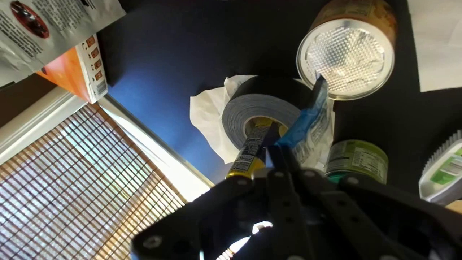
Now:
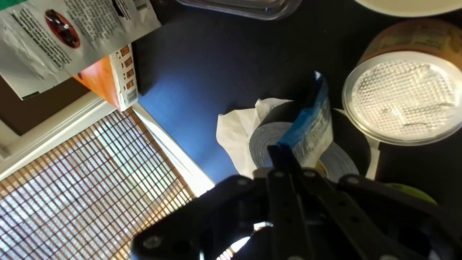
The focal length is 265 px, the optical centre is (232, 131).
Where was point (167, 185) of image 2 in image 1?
[144, 178]
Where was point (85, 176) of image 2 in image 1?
[57, 177]
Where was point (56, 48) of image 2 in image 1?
[25, 38]
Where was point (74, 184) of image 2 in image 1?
[46, 186]
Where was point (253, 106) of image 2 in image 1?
[222, 84]
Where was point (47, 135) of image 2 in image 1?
[10, 140]
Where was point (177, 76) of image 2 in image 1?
[146, 63]
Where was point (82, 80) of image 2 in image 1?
[47, 75]
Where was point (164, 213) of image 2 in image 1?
[144, 206]
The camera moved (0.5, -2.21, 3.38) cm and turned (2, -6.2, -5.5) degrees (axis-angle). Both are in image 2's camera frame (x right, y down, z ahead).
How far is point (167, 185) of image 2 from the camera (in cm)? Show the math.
In image 1: (144, 178)
Lens distortion: small
With the camera's turn undone = (144, 178) rotated by (-2, 6.2, 5.5) degrees = (170, 179)
Parallax in y = 179 - 185 = -6 px, too small to triangulate
Estimated depth ≈ 119.3 cm
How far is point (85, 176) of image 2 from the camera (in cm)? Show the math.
In image 1: (57, 177)
Lens distortion: small
With the camera's turn undone = (57, 177) rotated by (-2, 6.2, 5.5) degrees = (91, 169)
Parallax in y = 169 - 176 = -7 px, too small to triangulate
Estimated depth ≈ 101.6 cm
